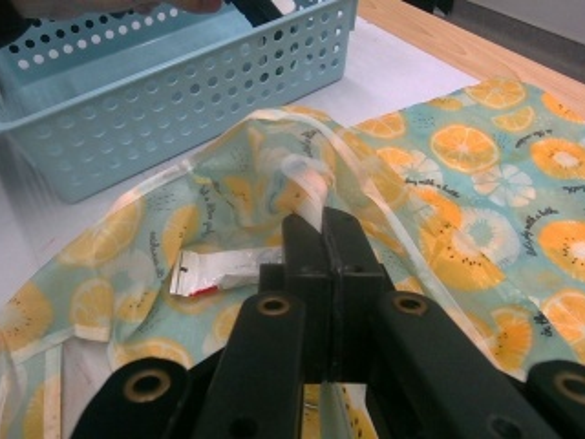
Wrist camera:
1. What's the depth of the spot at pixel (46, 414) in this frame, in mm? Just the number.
198
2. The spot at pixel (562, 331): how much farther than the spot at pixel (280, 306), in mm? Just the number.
143
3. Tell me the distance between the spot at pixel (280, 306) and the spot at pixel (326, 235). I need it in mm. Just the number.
33
